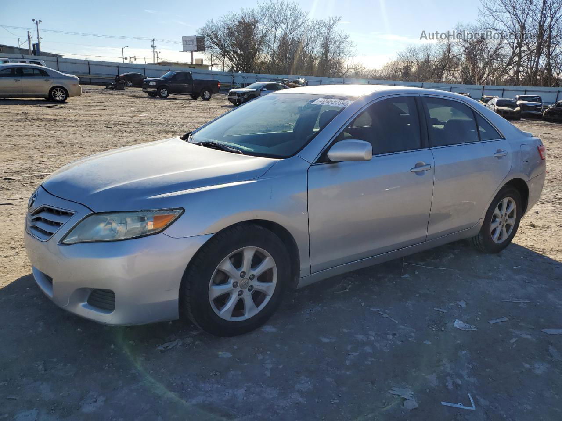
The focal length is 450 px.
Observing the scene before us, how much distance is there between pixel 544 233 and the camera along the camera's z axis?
217 inches

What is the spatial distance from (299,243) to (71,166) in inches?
71.0

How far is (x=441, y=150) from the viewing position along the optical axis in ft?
13.0

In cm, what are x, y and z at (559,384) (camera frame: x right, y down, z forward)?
(166, 104, 271)

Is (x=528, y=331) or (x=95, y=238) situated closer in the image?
(x=95, y=238)

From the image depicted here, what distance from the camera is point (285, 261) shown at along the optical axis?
10.2ft

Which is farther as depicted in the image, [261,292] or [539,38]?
[539,38]

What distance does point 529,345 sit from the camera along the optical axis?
10.2ft

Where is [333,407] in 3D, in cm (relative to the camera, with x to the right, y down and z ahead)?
(28, 105, 242)

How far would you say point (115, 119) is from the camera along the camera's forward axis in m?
15.0

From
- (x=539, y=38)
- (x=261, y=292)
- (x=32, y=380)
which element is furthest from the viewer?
(x=539, y=38)

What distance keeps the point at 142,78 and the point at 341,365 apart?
130 ft

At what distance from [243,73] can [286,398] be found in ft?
162

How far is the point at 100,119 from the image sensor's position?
576 inches

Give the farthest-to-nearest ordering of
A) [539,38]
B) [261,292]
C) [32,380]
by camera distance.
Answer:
[539,38], [261,292], [32,380]

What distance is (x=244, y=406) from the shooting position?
240 centimetres

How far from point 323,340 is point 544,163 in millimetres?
3444

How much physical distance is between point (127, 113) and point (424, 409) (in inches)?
662

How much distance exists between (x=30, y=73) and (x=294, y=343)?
18695 millimetres

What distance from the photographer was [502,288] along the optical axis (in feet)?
13.1

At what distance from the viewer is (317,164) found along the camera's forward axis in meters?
3.20

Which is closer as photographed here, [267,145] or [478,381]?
[478,381]

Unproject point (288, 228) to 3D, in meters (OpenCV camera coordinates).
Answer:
(0.05, 0.12, 3.03)
